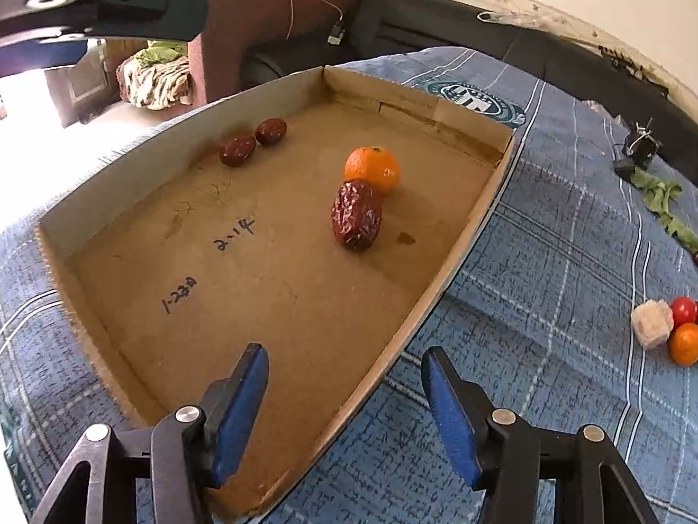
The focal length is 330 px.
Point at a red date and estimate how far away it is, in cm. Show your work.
Position in the image: (355, 215)
Edges: (332, 214), (381, 214)
Apparent size = 381 - 332 = 49 px
Actual size ≈ 2.7 cm
Depth = focal length × actual size / apparent size = 330 × 2.7 / 49 = 18.2 cm
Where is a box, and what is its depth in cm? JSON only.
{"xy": [179, 258], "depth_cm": 16.7}
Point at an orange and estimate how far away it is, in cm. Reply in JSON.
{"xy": [375, 165], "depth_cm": 19.5}
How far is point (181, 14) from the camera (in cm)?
6.0
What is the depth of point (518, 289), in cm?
17.6
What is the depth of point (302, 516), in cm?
9.8
